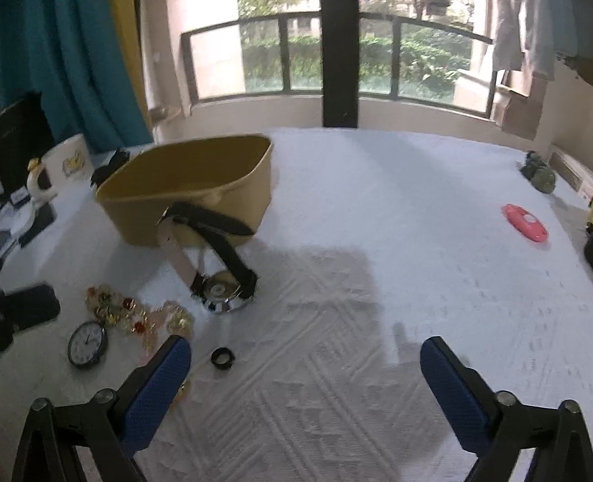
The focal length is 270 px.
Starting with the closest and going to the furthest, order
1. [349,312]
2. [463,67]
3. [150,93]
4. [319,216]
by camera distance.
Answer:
1. [349,312]
2. [319,216]
3. [463,67]
4. [150,93]

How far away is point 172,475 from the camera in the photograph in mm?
86

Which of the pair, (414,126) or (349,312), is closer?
(349,312)

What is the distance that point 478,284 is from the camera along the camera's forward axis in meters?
0.16

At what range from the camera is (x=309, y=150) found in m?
0.34

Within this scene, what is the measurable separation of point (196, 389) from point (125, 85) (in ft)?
1.69

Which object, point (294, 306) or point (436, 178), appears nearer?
point (294, 306)

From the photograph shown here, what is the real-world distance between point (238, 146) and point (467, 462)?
30.0 cm

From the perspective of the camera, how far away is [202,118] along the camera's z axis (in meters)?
1.83

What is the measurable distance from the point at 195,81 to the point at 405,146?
1968 millimetres

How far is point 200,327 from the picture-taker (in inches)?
6.11

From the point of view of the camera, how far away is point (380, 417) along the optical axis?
10.6cm

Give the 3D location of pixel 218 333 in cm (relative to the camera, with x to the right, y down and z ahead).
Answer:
(-4.7, 5.4, 15.1)

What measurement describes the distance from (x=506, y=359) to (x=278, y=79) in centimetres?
199.0

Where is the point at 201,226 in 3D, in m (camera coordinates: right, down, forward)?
(-0.049, -0.008, 0.135)

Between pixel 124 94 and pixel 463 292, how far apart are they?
0.58m

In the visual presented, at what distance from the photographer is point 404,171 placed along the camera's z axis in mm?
284

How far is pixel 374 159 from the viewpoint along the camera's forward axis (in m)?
0.31

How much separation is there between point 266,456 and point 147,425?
0.06 meters

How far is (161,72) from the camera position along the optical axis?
1.53 metres

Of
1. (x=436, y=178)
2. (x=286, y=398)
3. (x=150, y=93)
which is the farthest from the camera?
(x=150, y=93)

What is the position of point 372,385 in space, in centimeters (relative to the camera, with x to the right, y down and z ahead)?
(3.8, 7.2, 12.0)

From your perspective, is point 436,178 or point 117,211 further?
point 436,178
